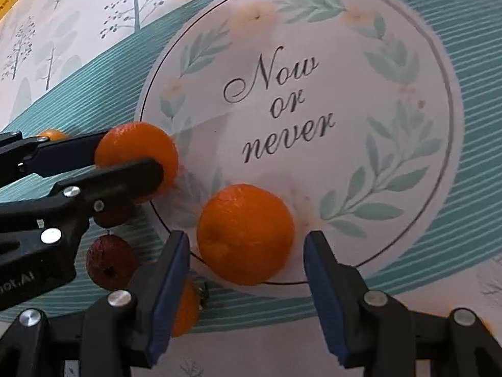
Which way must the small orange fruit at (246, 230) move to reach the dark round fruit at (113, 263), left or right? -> left
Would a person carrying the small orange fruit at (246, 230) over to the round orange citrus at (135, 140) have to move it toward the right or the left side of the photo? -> left
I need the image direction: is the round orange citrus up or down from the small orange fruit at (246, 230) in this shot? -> up
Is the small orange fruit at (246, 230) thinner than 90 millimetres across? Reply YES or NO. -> YES
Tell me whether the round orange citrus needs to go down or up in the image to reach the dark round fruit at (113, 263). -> down
